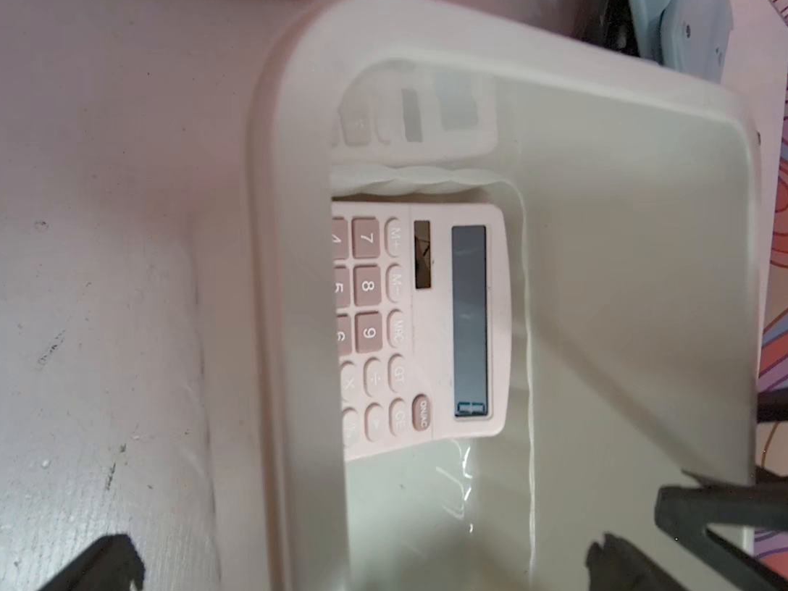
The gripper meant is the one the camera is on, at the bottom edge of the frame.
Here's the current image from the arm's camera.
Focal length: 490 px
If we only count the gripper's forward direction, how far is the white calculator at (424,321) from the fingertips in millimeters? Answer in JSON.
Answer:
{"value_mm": 150}
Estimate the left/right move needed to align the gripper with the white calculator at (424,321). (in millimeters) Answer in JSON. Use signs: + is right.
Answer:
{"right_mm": 34}
